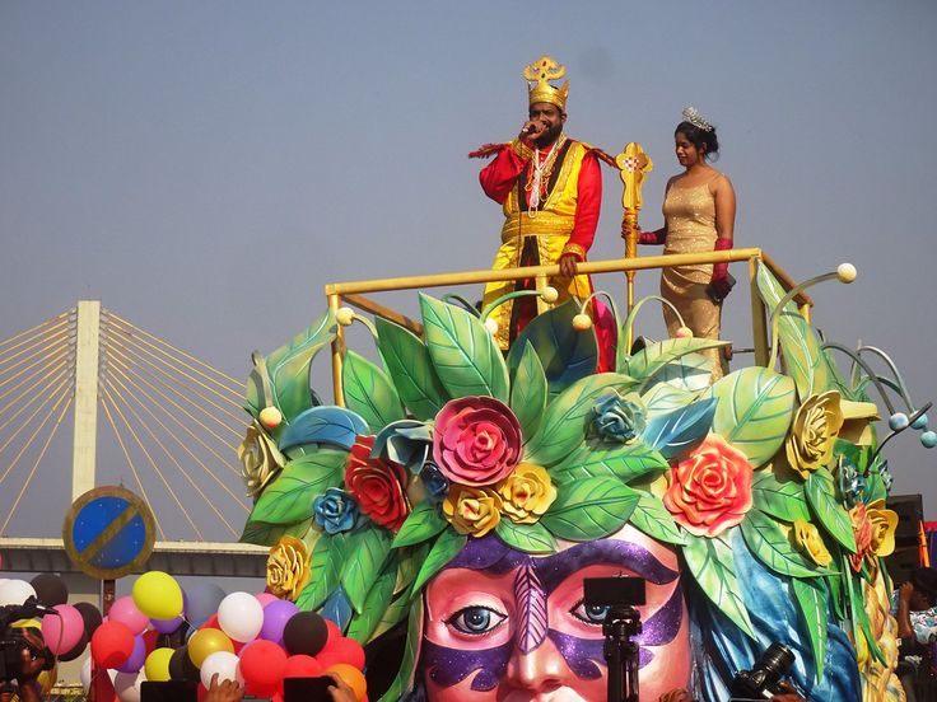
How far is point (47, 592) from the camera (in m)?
10.422
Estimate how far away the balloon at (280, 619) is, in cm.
914.1
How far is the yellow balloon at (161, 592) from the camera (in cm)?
967.2
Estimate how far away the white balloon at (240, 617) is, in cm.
903.1
